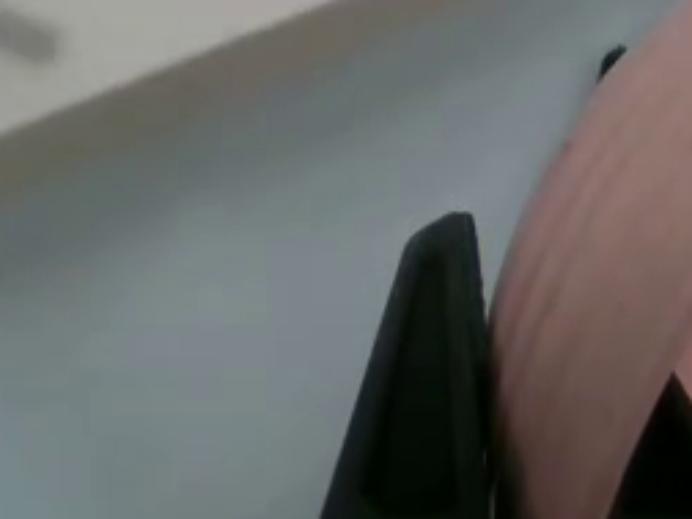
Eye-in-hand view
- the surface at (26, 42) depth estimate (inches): 10
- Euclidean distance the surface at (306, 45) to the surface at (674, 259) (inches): 8
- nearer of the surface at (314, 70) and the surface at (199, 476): surface at (314, 70)
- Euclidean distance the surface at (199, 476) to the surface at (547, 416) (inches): 15
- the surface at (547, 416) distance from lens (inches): 3
